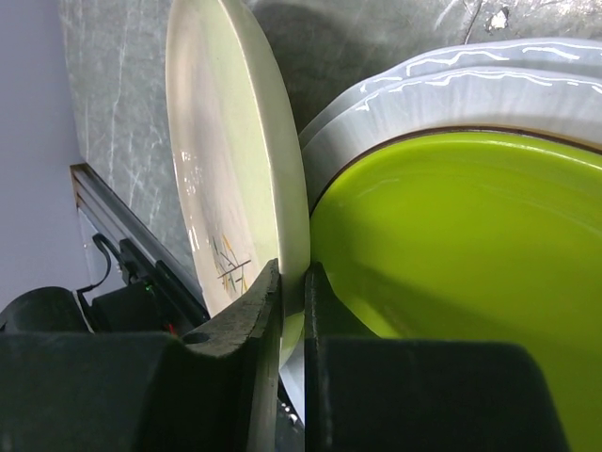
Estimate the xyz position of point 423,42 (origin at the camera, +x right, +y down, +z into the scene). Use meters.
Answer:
(0.045, -0.071, 0.144)

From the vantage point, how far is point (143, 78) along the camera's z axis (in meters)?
0.326

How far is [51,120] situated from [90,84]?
0.141 metres

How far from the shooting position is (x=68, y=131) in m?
0.537

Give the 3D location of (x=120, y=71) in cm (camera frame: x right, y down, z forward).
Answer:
(-18.2, -14.8, 35.5)

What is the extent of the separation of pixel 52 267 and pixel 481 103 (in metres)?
0.720

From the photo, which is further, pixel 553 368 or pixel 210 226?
pixel 210 226

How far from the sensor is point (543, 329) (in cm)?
9.6

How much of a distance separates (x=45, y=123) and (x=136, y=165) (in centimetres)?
23.8

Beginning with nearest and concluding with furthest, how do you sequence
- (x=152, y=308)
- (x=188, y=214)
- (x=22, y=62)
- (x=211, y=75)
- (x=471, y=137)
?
(x=471, y=137), (x=211, y=75), (x=188, y=214), (x=152, y=308), (x=22, y=62)

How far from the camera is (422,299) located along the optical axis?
0.121 meters

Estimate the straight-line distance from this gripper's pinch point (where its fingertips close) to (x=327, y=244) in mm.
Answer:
19

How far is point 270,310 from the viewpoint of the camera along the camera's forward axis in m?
0.094

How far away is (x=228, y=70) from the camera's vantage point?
193 mm

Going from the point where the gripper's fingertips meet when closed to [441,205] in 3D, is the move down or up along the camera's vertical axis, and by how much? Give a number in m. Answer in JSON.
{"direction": "up", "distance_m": 0.024}

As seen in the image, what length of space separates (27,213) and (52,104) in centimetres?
17.4

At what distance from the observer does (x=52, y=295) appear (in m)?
0.348

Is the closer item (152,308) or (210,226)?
(210,226)

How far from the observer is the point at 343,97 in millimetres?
124

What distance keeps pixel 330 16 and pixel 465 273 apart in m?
0.133

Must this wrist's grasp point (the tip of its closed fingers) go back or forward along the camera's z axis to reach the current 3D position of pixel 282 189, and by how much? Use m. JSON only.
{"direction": "back", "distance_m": 0.027}

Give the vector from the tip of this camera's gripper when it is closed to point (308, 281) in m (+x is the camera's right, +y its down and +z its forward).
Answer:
(0.006, 0.000, -0.029)

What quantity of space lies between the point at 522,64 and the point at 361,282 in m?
0.084

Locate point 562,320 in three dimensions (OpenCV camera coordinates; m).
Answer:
(0.064, 0.024, 0.092)

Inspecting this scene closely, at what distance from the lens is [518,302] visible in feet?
0.323

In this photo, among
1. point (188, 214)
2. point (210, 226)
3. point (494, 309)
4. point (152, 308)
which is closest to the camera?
point (494, 309)

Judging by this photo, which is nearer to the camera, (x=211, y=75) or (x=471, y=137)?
(x=471, y=137)
